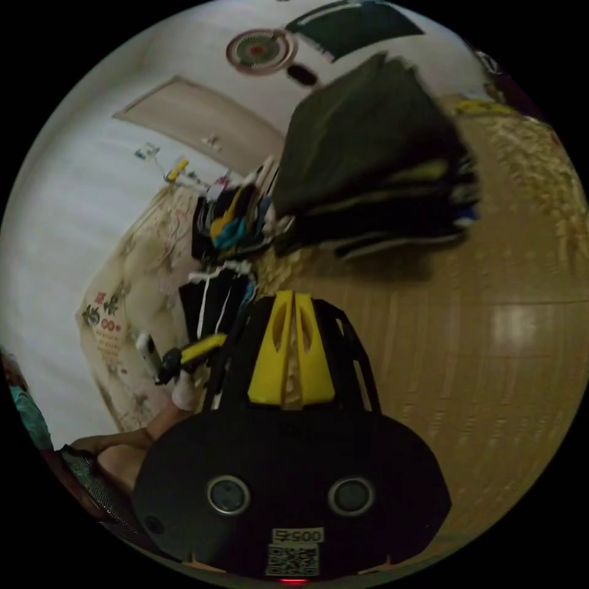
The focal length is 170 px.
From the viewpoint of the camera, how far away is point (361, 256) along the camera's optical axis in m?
0.491

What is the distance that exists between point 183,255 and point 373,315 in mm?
1541

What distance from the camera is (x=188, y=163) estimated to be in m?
1.361

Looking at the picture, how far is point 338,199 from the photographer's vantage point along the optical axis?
0.936 ft

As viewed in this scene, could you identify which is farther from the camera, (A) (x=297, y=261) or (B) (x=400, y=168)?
(A) (x=297, y=261)

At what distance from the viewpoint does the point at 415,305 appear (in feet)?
1.148

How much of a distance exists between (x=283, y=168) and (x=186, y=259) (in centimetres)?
132.4

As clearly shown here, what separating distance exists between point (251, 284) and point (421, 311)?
705 millimetres

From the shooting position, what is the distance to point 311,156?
0.294m

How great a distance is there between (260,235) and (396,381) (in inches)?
32.82

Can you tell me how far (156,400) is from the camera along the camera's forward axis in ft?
3.778

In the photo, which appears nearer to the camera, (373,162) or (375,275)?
(373,162)

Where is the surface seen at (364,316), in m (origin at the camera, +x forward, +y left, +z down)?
(0.439, -0.200, 0.041)

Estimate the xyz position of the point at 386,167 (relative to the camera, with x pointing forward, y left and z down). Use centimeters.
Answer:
(18.6, -14.0, -19.4)

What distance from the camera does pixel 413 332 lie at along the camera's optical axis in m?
0.337

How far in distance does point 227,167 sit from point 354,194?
84.35 inches

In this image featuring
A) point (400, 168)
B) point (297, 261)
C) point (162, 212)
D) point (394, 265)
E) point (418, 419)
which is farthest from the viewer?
point (162, 212)

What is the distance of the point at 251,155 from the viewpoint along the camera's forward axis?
71.49 inches

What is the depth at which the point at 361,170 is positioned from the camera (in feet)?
0.688

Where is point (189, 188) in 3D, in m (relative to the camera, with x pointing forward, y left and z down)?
(1.379, 1.041, -1.151)

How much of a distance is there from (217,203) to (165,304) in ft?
3.140

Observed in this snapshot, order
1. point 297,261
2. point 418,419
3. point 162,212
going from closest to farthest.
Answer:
point 418,419 < point 297,261 < point 162,212

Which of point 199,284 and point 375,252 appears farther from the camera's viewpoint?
point 199,284
